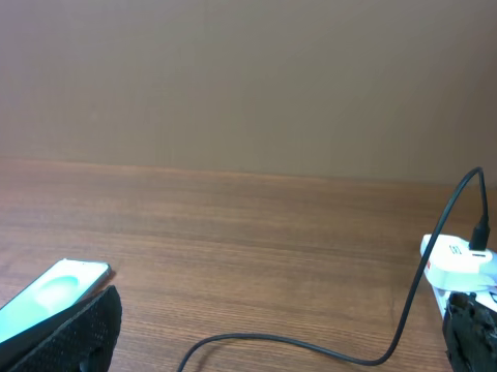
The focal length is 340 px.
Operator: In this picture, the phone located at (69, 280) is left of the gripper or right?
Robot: left
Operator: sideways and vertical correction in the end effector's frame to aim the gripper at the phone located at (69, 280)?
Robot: left 0.234 meters, down 0.174 meters
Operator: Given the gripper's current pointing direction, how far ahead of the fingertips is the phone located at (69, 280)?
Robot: 0.213 meters
